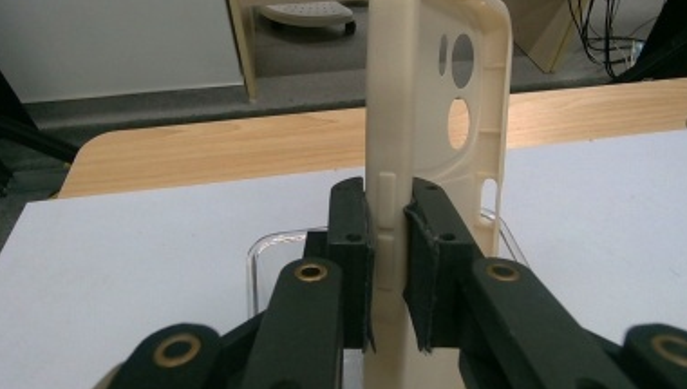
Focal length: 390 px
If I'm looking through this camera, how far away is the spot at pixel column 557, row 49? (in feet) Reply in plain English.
The depth of the spot at pixel column 557, row 49 is 4.8 ft.
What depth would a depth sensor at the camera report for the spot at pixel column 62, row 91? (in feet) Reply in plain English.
The range from the camera to the spot at pixel column 62, row 91 is 4.1 ft.
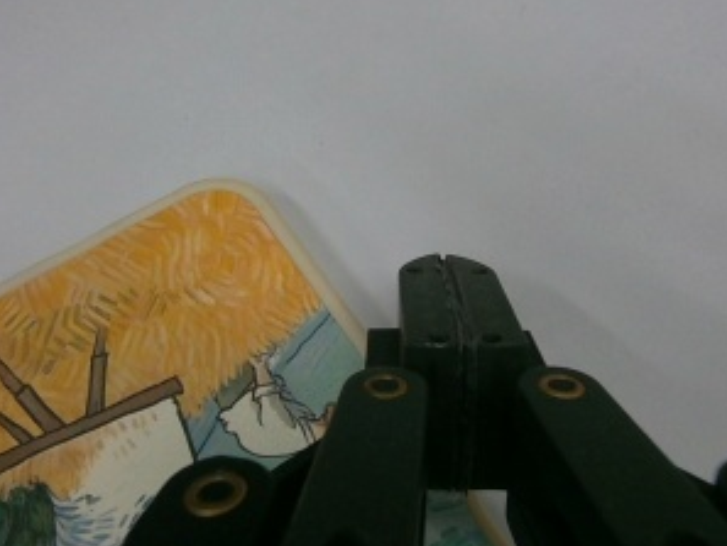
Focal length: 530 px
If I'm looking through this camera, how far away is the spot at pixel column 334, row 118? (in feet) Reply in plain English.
The depth of the spot at pixel column 334, row 118 is 0.5 ft.
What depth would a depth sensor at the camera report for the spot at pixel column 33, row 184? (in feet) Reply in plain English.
The range from the camera to the spot at pixel column 33, row 184 is 0.5 ft.
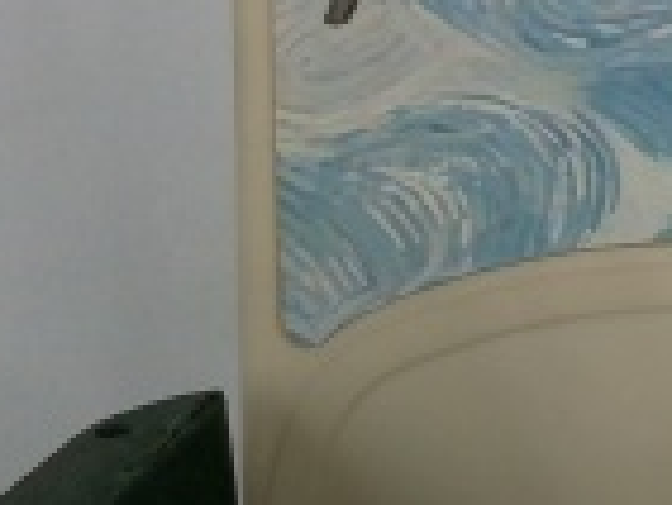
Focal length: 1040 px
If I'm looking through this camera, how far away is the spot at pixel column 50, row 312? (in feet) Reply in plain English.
The depth of the spot at pixel column 50, row 312 is 0.4 ft.
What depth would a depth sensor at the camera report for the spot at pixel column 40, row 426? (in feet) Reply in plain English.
The range from the camera to the spot at pixel column 40, row 426 is 0.4 ft.
